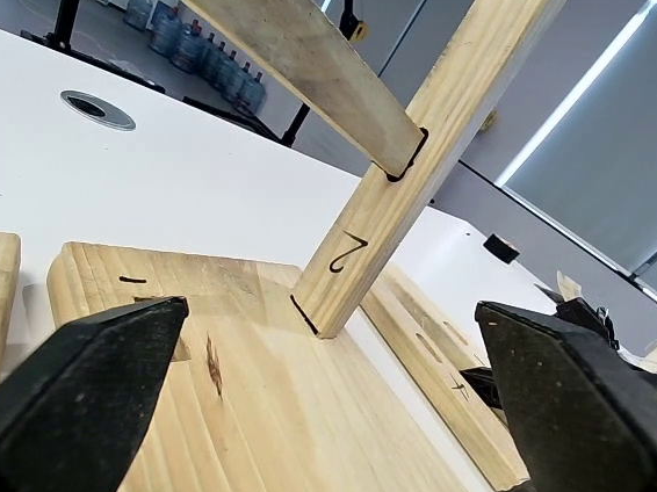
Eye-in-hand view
the point at column 160, row 98 observed depth (m):
0.446
closest between the point at column 224, row 239 and the point at column 363, row 456:
point at column 363, row 456
the point at column 312, row 316 distance from viewpoint (m):
0.201
the point at column 85, row 291 camera depth (m):
0.136
greater camera distance (the point at column 589, row 332, the point at column 327, row 269):
point at column 327, row 269
